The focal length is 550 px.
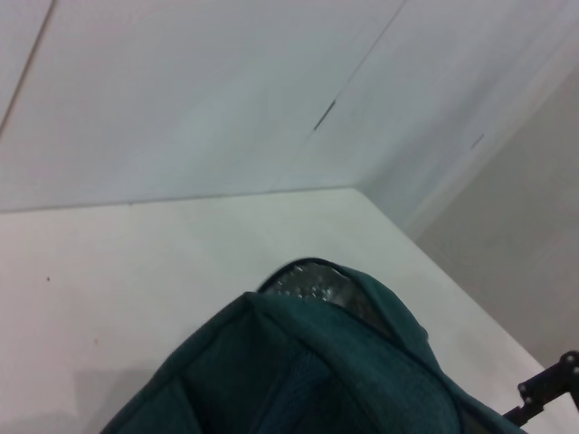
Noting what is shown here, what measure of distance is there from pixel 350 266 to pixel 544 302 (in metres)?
1.101

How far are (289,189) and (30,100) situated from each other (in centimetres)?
42.5

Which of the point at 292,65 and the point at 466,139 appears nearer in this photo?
the point at 292,65

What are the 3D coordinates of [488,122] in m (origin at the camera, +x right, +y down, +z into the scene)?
(0.445, -0.212, 1.210)

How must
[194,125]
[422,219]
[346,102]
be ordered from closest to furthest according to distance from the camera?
1. [194,125]
2. [346,102]
3. [422,219]

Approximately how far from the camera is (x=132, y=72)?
1.288 ft

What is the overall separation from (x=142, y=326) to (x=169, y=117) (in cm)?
17.1

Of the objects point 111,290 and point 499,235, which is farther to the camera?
point 499,235

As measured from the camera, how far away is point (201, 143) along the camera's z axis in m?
0.514

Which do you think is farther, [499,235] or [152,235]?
[499,235]

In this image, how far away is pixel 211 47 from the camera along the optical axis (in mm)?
429

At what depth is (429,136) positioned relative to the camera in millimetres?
990

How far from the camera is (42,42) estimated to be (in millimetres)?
328

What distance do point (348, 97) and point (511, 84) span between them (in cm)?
60.5

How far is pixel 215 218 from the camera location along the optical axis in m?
0.581

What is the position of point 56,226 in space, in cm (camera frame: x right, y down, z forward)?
(-17.6, 0.5, 43.0)

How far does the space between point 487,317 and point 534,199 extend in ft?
2.751

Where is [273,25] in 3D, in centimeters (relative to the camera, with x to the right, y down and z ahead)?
(-0.8, -16.2, 46.1)

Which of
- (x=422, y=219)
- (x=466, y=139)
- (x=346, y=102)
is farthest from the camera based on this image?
(x=422, y=219)

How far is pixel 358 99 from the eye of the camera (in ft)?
2.219

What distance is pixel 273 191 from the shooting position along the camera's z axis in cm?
70.6

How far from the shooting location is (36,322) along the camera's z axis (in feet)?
1.158

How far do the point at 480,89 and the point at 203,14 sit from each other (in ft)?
2.375
